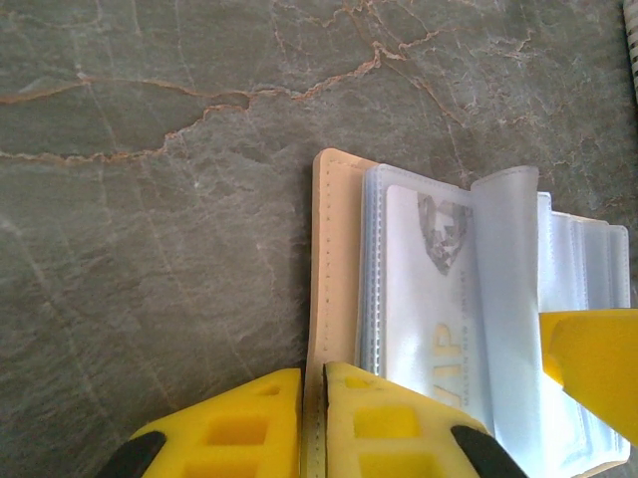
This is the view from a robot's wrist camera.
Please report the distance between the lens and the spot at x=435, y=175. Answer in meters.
Somewhere near 0.135 meters.
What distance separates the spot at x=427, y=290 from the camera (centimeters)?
Around 10.7 centimeters.
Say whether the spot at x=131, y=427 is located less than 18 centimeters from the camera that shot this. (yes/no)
yes
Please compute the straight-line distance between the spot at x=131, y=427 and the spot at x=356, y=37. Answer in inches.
About 4.8 inches, straight-line.
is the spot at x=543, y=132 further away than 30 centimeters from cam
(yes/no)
no
